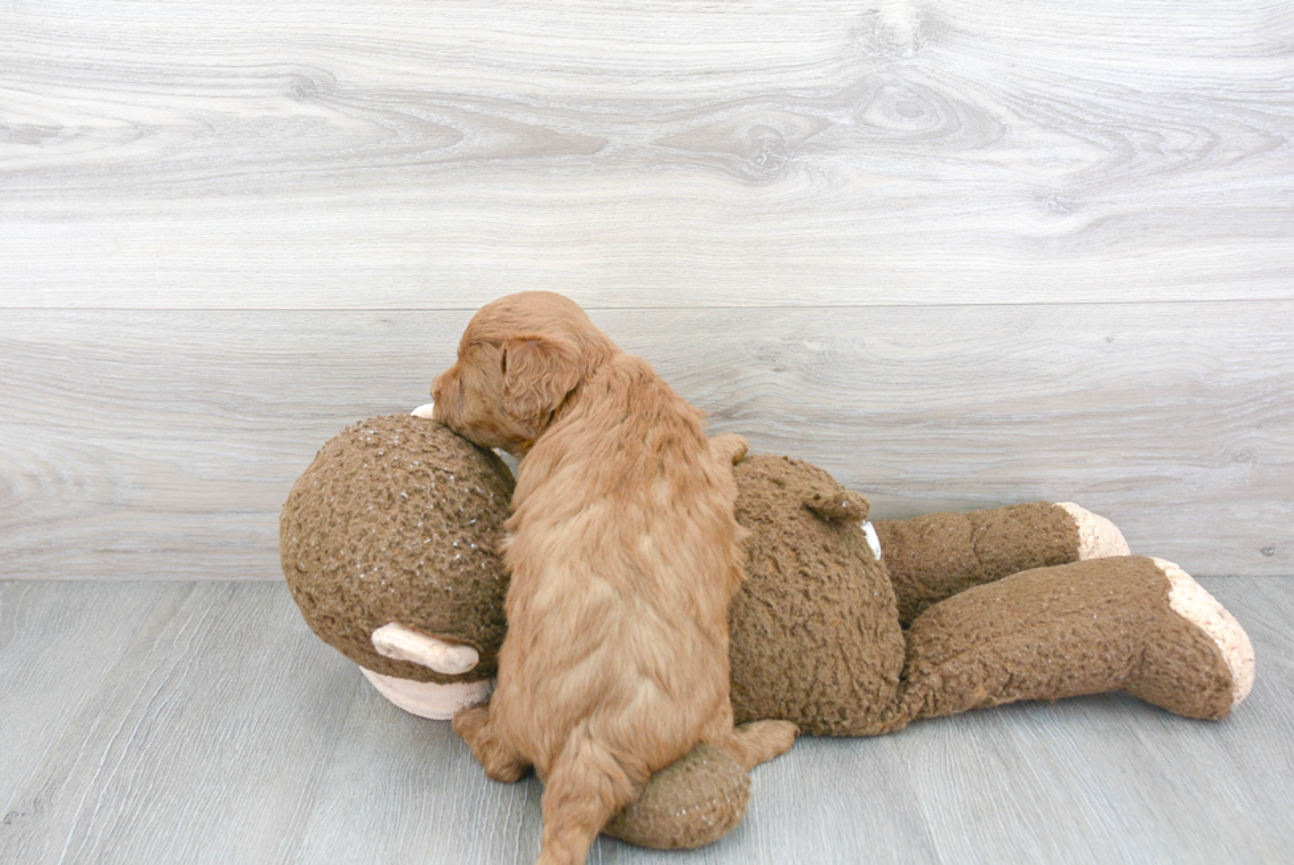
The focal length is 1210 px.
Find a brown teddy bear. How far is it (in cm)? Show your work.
Pixel: (788, 612)
Opposite edges: (280, 552), (1251, 651)
Apparent size = √((1251 - 280)² + (651 - 552)²) = 976 px
Real size ≈ 65.0 cm
Depth = focal length × real size / apparent size = 1210 × 65.0 / 976 = 80.6 cm
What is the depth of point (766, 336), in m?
0.93
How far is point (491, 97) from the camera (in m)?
0.89
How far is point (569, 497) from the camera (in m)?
0.71
